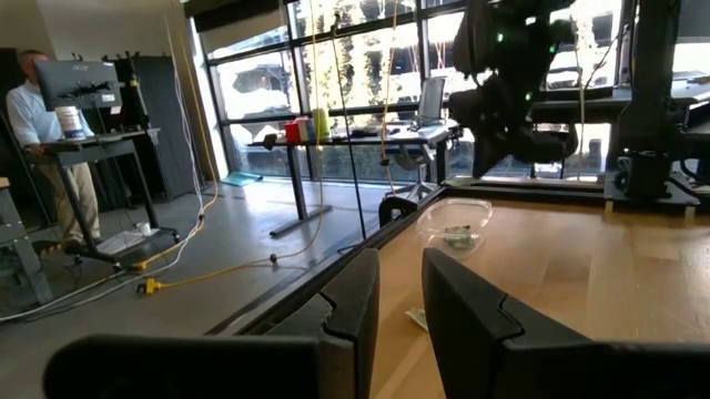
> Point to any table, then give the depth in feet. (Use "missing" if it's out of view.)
(533, 266), 1.6 feet
